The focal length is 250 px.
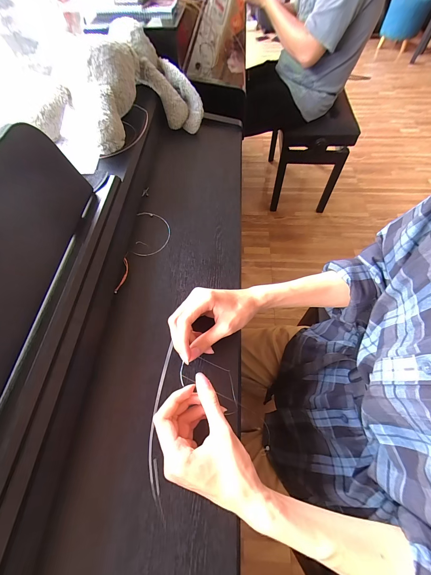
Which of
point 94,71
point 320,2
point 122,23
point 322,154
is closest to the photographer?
point 94,71

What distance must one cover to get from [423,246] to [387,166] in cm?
180.4

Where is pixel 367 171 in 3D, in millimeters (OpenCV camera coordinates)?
(999, -765, 1629)

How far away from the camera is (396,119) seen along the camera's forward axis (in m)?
1.919

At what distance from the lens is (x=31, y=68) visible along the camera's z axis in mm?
964

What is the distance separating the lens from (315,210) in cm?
148.5

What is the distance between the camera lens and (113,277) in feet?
1.248

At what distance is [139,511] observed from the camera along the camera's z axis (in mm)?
262

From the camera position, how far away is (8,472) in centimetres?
22.0

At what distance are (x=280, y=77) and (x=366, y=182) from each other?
34.18 inches

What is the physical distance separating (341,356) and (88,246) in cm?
43.2

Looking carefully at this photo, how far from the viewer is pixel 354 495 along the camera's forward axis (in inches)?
13.87

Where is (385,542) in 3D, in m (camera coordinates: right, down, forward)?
(0.169, 0.253, 0.245)

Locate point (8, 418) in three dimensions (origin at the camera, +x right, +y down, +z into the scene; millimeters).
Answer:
(-198, 125, 237)

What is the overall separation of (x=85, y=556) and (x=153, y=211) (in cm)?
45.5

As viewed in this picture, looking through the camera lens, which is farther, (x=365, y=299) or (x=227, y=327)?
(x=365, y=299)

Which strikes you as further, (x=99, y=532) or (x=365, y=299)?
(x=365, y=299)

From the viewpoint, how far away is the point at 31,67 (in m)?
0.964

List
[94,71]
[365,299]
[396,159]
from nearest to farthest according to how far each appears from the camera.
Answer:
[365,299]
[94,71]
[396,159]

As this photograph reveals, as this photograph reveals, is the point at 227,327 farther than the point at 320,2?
No

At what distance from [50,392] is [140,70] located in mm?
662

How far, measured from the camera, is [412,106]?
78.13 inches

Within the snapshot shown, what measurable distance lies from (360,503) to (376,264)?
0.345m
